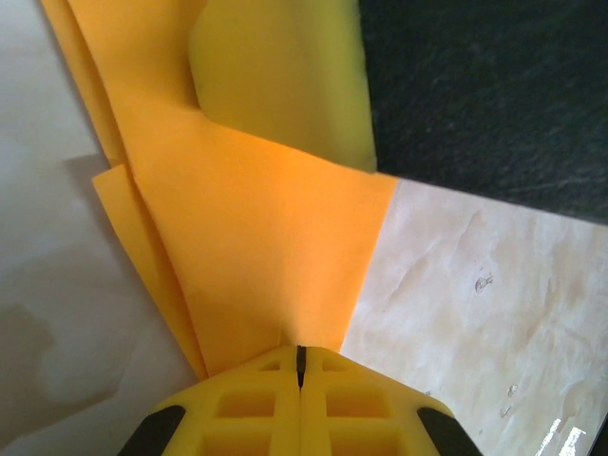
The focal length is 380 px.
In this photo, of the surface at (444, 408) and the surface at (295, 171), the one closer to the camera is the surface at (444, 408).
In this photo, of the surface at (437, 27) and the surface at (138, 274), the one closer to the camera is the surface at (437, 27).
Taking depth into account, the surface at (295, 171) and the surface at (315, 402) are five centimetres apart.
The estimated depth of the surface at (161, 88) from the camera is seven centimetres.
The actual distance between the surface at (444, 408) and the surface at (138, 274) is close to six centimetres.
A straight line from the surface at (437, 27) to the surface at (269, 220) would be five centimetres long.
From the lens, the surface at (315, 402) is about seven centimetres away.
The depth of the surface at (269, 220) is eight centimetres.
